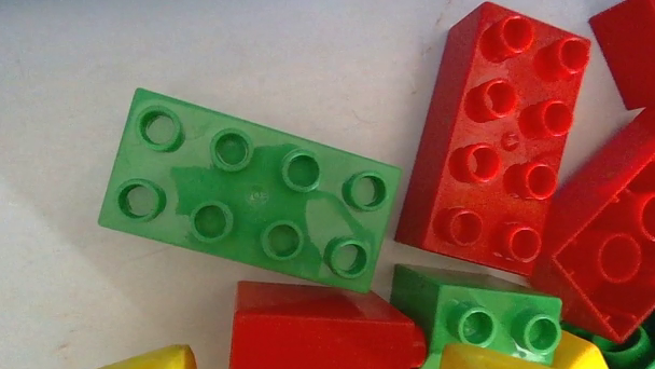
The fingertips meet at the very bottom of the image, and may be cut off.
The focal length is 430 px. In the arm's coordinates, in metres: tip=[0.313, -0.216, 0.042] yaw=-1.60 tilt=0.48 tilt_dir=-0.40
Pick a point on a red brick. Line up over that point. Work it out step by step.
Red brick: at (320, 366)
Going straight down, the gripper lands at: (317, 366)
Error right in the image ~ 0.000 m
Error up in the image ~ 0.003 m
Image right, in the arm's axes = (cos(yaw), sin(yaw)) = (cos(-1.60), sin(-1.60)) = (-0.029, -1.000)
Image up, in the arm's axes = (-sin(yaw), cos(yaw)) = (1.000, -0.029)
Move = error right * image right + error up * image up = 0.000 * (-0.029, -1.000) + 0.003 * (1.000, -0.029) = (0.003, 0.000) m
Goal = tip + move = (0.313, -0.216) + (0.003, 0.000) = (0.316, -0.216) m
Length of the move = sqrt(0.003**2 + 0.000**2) = 0.003 m
Lined up to begin with (within 0.02 m)? 0.003 < 0.02, so yes
